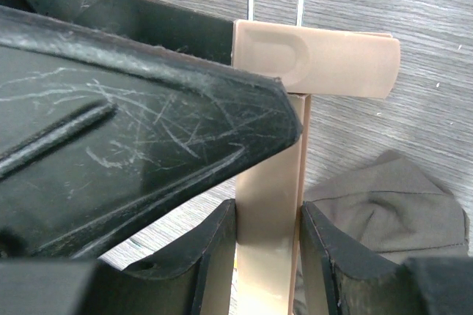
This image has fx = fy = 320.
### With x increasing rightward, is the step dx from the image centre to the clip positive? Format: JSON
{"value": "yes"}

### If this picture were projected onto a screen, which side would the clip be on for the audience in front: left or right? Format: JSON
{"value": "right"}

